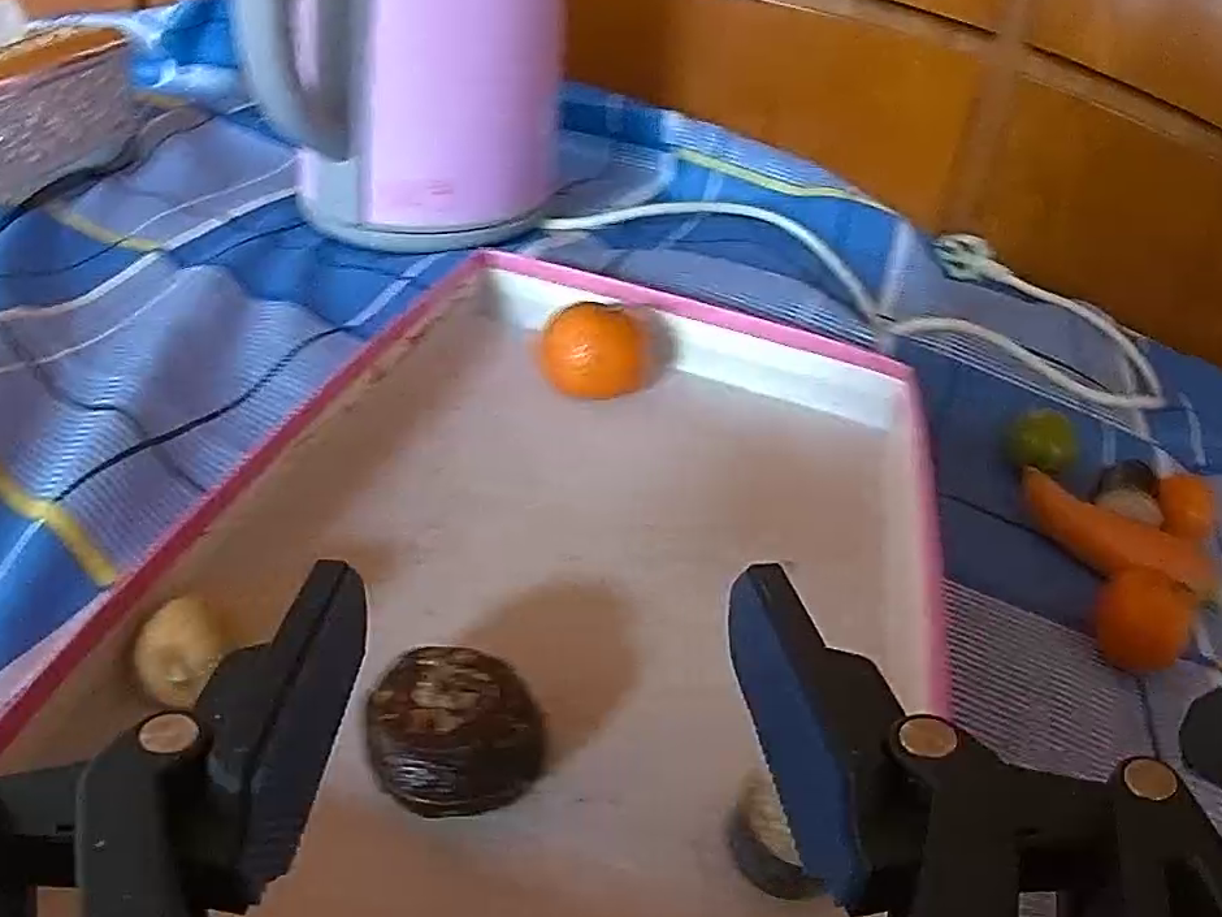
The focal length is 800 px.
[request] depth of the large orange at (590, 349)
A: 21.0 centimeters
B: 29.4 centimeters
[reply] B
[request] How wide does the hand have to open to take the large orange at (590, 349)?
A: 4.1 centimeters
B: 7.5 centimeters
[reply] A
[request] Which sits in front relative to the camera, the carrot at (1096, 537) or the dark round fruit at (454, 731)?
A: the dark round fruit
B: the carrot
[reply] A
